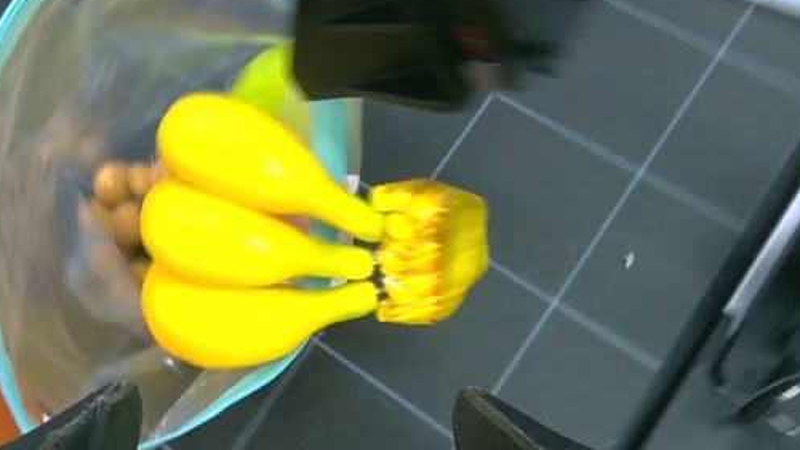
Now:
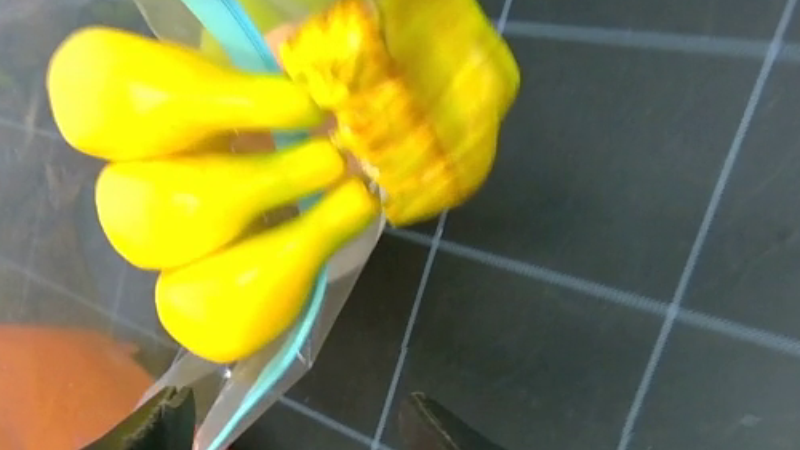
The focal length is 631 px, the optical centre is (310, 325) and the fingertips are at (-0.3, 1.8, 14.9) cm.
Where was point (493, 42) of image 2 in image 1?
[483, 247]
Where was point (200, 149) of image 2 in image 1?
[285, 218]
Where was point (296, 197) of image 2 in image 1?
[334, 278]
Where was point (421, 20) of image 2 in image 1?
[462, 218]
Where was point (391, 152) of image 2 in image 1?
[412, 279]
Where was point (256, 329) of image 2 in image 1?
[257, 351]
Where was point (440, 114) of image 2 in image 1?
[447, 271]
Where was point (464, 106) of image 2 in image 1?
[457, 273]
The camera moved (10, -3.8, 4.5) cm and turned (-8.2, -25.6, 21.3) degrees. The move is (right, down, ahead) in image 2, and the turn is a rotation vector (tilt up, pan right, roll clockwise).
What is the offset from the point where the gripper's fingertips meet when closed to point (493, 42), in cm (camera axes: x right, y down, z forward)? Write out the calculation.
In image 1: (483, 247)
Lens distortion: small
Without the rotation = (483, 247) rotated by (8.2, 25.6, -21.3) degrees = (786, -19)
Shift in x = 786 − 493 = 293 px
Pixels from centre = 786 − 310 = 476 px
Depth = (focal length × move right − pixels from centre × move ahead) / shift = (631 × 10 − 476 × 4.5) / 293 = (6310 − 2142) / 293 = 4168 / 293 = 14.2 cm
Right of the camera = (x − centre x) × depth / focal length = (493 − 310) × 14.2 / 631 = 4.1 cm
Down from the camera = (y − centre y) × depth / focal length = (42 − 325) × 14.2 / 631 = -6.4 cm
Offset = (right, down, depth) − fingertips = (4.1, -6.4, 14.2) − (-0.3, 1.8, 14.9) = (4.4, -8.2, -0.7) cm
Between the fingers? no
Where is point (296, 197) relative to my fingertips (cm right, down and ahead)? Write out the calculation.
In image 1: (334, 278)
Lens distortion: small
Without the rotation = (334, 278) rotated by (8.2, 25.6, -21.3) degrees = (598, 111)
Shift in x = 598 − 296 = 302 px
Pixels from centre = 598 − 310 = 288 px
Depth = (focal length × move right − pixels from centre × move ahead) / shift = (631 × 10 − 288 × 4.5) / 302 = (6310 − 1296) / 302 = 5014 / 302 = 16.6 cm
Right of the camera = (x − centre x) × depth / focal length = (296 − 310) × 16.6 / 631 = -0.4 cm
Down from the camera = (y − centre y) × depth / focal length = (197 − 325) × 16.6 / 631 = -3.4 cm
Offset = (right, down, depth) − fingertips = (-0.4, -3.4, 16.6) − (-0.3, 1.8, 14.9) = (-0.1, -5.2, 1.7) cm
Between the fingers? no
